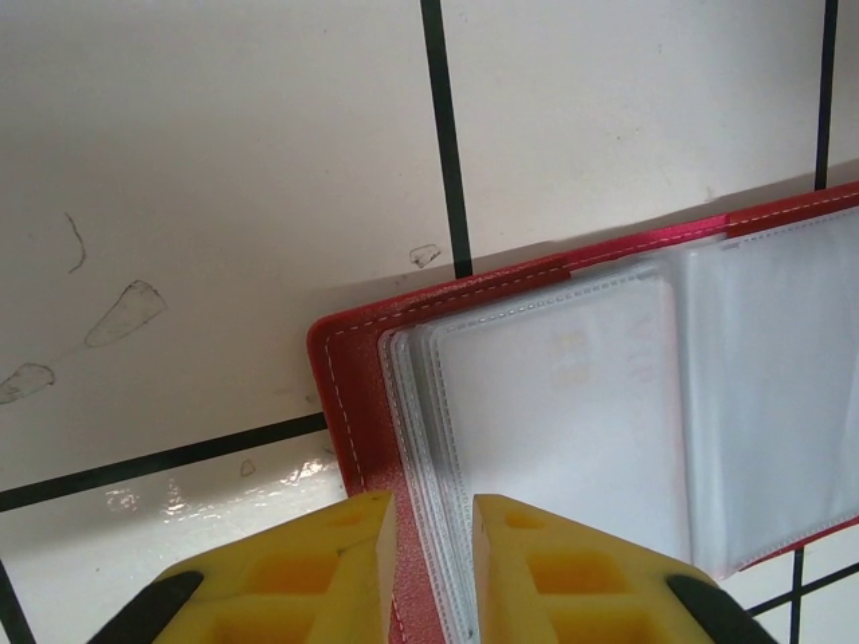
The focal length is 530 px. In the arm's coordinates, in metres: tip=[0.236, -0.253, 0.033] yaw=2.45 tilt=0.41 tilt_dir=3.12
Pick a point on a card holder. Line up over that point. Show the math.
Card holder: pixel (564, 389)
Spot straight below the gripper: (406, 472)
Offset right in the image: about 0.032 m
Offset up in the image: about 0.018 m
Image right, in the arm's axes = (cos(yaw), sin(yaw)) = (cos(2.45), sin(2.45)) = (-0.770, 0.638)
Image up, in the arm's axes = (-sin(yaw), cos(yaw)) = (-0.638, -0.770)
Move = offset right * image right + offset up * image up = 0.032 * (-0.770, 0.638) + 0.018 * (-0.638, -0.770) = (-0.036, 0.007) m
New position = tip + move = (0.236, -0.253) + (-0.036, 0.007) = (0.200, -0.246) m
Distance to move = sqrt((-0.036)^2 + 0.007^2) = 0.037 m
Lined up before moving (within 0.02 m)? 0.037 >= 0.02, so no
